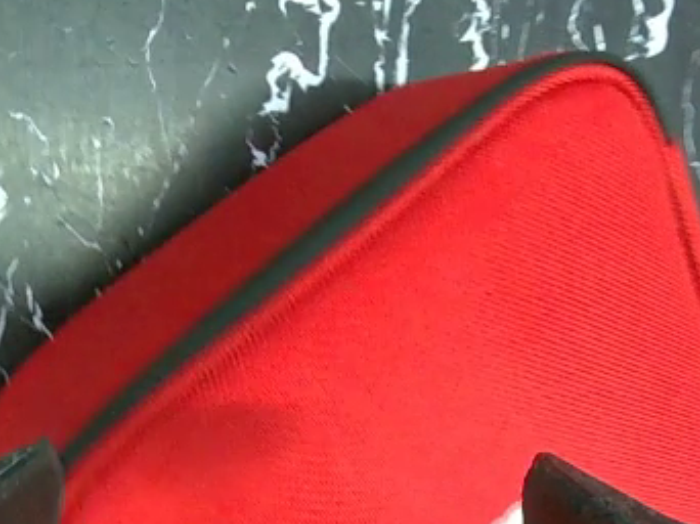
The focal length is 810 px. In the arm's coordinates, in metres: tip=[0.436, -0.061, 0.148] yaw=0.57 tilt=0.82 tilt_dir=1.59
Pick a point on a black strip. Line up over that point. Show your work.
Black strip: pixel (359, 207)
Where the gripper would land: (212, 425)
Offset right in the image ≈ 0.042 m
Offset up in the image ≈ 0.048 m
Image right, in the arm's axes = (cos(yaw), sin(yaw)) = (cos(0.57), sin(0.57)) = (0.842, 0.540)
Image up, in the arm's axes = (-sin(yaw), cos(yaw)) = (-0.540, 0.842)
Move = offset right * image right + offset up * image up = 0.042 * (0.842, 0.540) + 0.048 * (-0.540, 0.842) = (0.009, 0.063) m
Goal = tip + move = (0.436, -0.061) + (0.009, 0.063) = (0.445, 0.002) m
Length of the move = sqrt(0.009^2 + 0.063^2) = 0.064 m
Lined up to begin with (within 0.02 m)? 0.064 >= 0.02, so no
